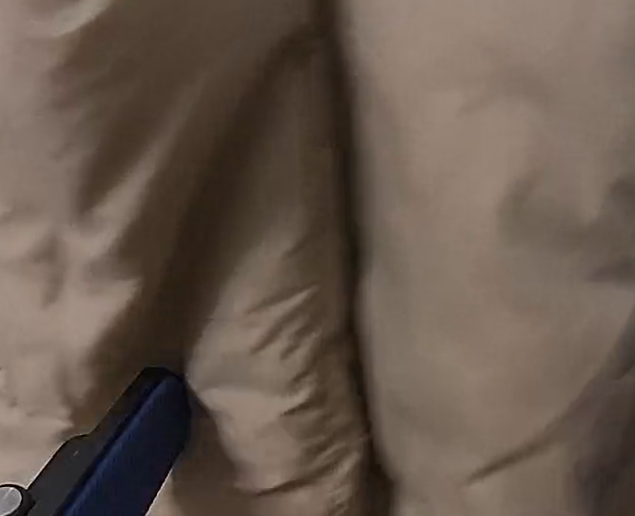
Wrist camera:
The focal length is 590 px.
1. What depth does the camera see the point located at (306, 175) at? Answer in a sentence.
The camera is separated from the point located at (306, 175) by 104 millimeters.
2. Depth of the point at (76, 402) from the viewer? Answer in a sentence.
The point at (76, 402) lies at roughly 122 millimeters from the camera.
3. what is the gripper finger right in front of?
wrinkled tan fabric
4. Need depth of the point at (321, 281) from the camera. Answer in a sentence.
From the viewpoint of this photo, the point at (321, 281) is 108 millimeters away.
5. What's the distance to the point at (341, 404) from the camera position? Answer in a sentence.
In this image, the depth of the point at (341, 404) is roughly 113 millimeters.
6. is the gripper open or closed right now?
can't tell, since only one finger of it is in view.
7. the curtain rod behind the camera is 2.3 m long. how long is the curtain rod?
2.3 m
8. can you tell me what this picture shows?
a close-up of wrinkled tan fabric with a dark vertical fold or gap, and a black and blue gripper finger poking in at the bottom left.
